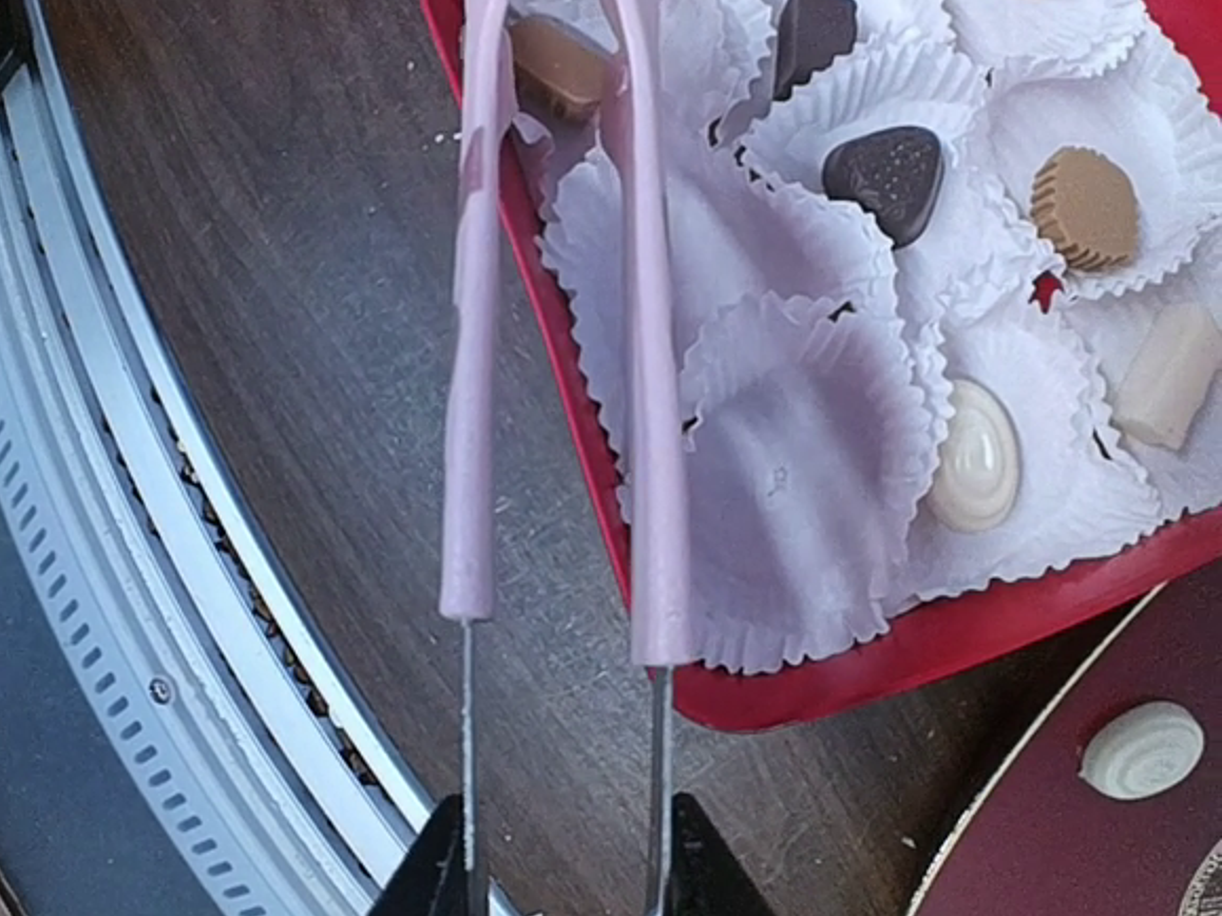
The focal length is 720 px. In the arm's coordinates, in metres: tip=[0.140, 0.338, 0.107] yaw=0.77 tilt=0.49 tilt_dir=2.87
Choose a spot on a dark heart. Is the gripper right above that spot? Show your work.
Dark heart: at (887, 172)
Going straight down, the gripper lands at: (661, 646)
Error right in the image ≈ 0.059 m
Error up in the image ≈ 0.117 m
Image right, in the arm's axes = (cos(yaw), sin(yaw)) = (cos(0.77), sin(0.77)) = (0.718, 0.696)
Image up, in the arm's axes = (-sin(yaw), cos(yaw)) = (-0.696, 0.718)
Move = error right × image right + error up × image up = 0.059 × (0.718, 0.696) + 0.117 × (-0.696, 0.718) = (-0.039, 0.125) m
Goal = tip + move = (0.140, 0.338) + (-0.039, 0.125) = (0.101, 0.463) m
Length of the move = √((-0.039)² + 0.125²) = 0.131 m
Lined up (within 0.02 m)? 0.131 ≥ 0.02, so no
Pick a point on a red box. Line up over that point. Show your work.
Red box: at (952, 636)
Going straight down, the gripper lands at: (661, 646)
Error right in the image ≈ 0.066 m
Error up in the image ≈ 0.014 m
Image right, in the arm's axes = (cos(yaw), sin(yaw)) = (cos(0.77), sin(0.77)) = (0.718, 0.696)
Image up, in the arm's axes = (-sin(yaw), cos(yaw)) = (-0.696, 0.718)
Move = error right × image right + error up × image up = 0.066 × (0.718, 0.696) + 0.014 × (-0.696, 0.718) = (0.038, 0.056) m
Goal = tip + move = (0.140, 0.338) + (0.038, 0.056) = (0.178, 0.394) m
Length of the move = √(0.038² + 0.056²) = 0.068 m
Lined up before moving (within 0.02 m)? 0.068 ≥ 0.02, so no
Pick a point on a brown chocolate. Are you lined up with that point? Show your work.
Brown chocolate: at (1083, 210)
Going straight down, the gripper lands at: (661, 646)
Error right in the image ≈ 0.111 m
Error up in the image ≈ 0.108 m
Image right, in the arm's axes = (cos(yaw), sin(yaw)) = (cos(0.77), sin(0.77)) = (0.718, 0.696)
Image up, in the arm's axes = (-sin(yaw), cos(yaw)) = (-0.696, 0.718)
Move = error right × image right + error up × image up = 0.111 × (0.718, 0.696) + 0.108 × (-0.696, 0.718) = (0.005, 0.155) m
Goal = tip + move = (0.140, 0.338) + (0.005, 0.155) = (0.145, 0.493) m
Length of the move = √(0.005² + 0.155²) = 0.155 m
Lined up (within 0.02 m)? 0.155 ≥ 0.02, so no
